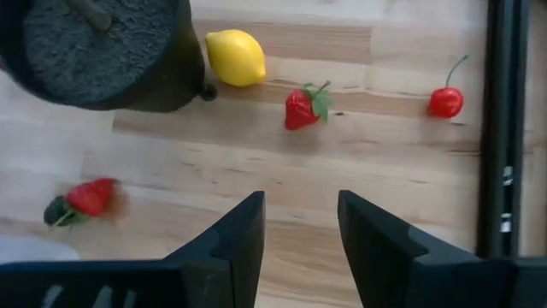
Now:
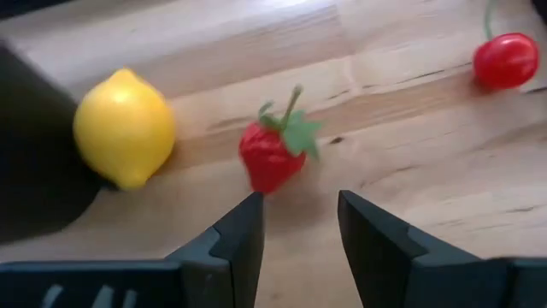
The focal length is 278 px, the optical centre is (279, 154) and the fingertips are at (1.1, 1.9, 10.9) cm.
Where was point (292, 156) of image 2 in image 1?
[313, 115]
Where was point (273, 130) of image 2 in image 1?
[308, 98]
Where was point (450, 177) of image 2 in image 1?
[391, 154]
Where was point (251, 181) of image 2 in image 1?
[286, 121]
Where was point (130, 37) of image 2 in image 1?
out of view
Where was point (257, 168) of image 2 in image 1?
[293, 115]
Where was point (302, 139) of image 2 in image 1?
[321, 108]
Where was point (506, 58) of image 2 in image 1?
[445, 101]
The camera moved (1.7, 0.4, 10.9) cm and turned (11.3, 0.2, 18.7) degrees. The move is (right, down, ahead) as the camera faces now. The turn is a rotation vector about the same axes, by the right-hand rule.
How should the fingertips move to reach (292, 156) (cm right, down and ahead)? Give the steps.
In image 1: (313, 115)
Lens distortion: small
Without the rotation = (313, 115) rotated by (-11.3, -0.2, -18.7) degrees = (306, 161)
Parallax in x = 306 − 292 = 14 px
Pixels from centre = 306 − 279 = 27 px
Depth = (focal length × move right − pixels from centre × move ahead) / parallax = (278 × 1.7 − 27 × 10.9) / 14 = (472.6 − 294.3) / 14 = 178.3 / 14 = 12.7 cm
Right of the camera = (x − centre x) × depth / focal length = (292 − 279) × 12.7 / 278 = 0.6 cm
Down from the camera = (y − centre y) × depth / focal length = (156 − 154) × 12.7 / 278 = 0.1 cm
From the fingertips = (right, down, depth) − fingertips = (0.6, 0.1, 12.7) − (1.1, 1.9, 10.9) = (-0.5, -1.8, 1.8) cm
Would closing now pinch that exact spot? no
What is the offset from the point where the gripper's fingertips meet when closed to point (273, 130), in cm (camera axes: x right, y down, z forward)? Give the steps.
In image 1: (308, 98)
Lens distortion: small
Without the rotation = (308, 98) rotated by (-11.3, -0.2, -18.7) degrees = (296, 147)
Parallax in x = 296 − 273 = 23 px
Pixels from centre = 296 − 279 = 17 px
Depth = (focal length × move right − pixels from centre × move ahead) / parallax = (278 × 1.7 − 17 × 10.9) / 23 = (472.6 − 185.3) / 23 = 287.3 / 23 = 12.5 cm
Right of the camera = (x − centre x) × depth / focal length = (273 − 279) × 12.5 / 278 = -0.3 cm
Down from the camera = (y − centre y) × depth / focal length = (130 − 154) × 12.5 / 278 = -1.1 cm
From the fingertips = (right, down, depth) − fingertips = (-0.3, -1.1, 12.5) − (1.1, 1.9, 10.9) = (-1.4, -3.0, 1.6) cm
Would closing now pinch that exact spot? no
